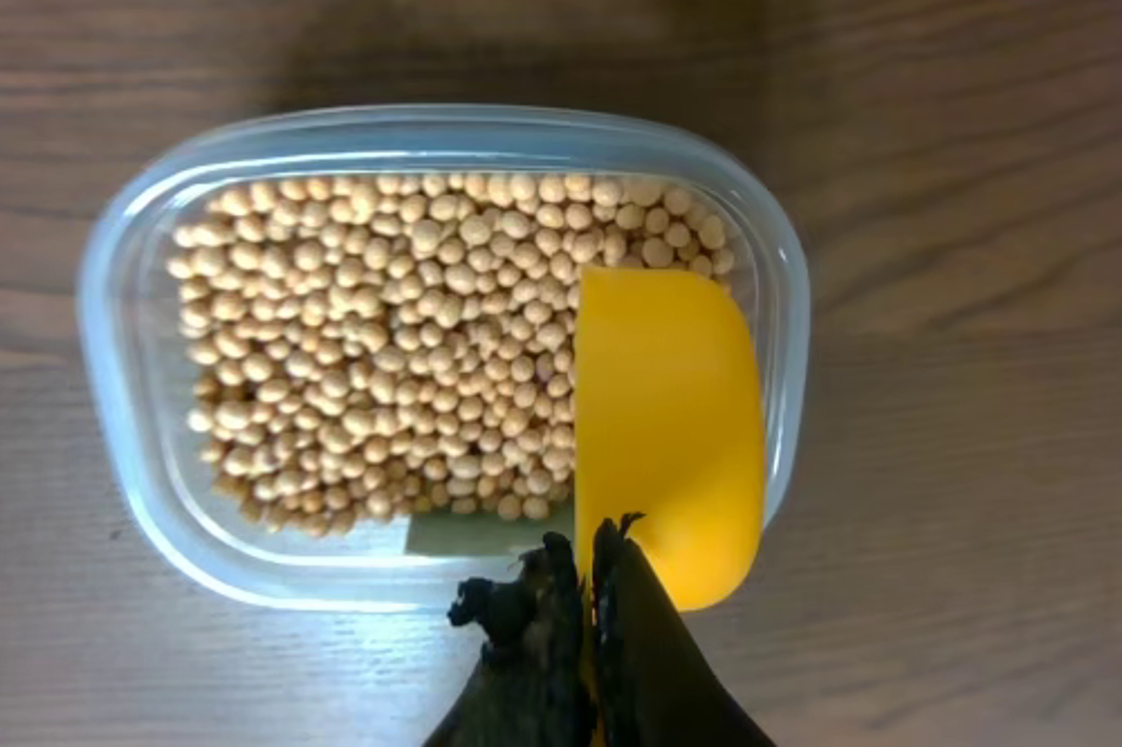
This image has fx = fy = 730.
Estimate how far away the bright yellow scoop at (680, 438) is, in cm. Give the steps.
Real size ≈ 3.1 cm
Edges: (577, 438), (761, 438)
Apparent size = 761 − 577 = 184 px
Depth = focal length × real size ÷ apparent size = 730 × 3.1 ÷ 184 = 12.3 cm
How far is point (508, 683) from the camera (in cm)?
6.6
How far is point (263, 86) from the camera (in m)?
0.210
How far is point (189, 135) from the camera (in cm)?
21.3
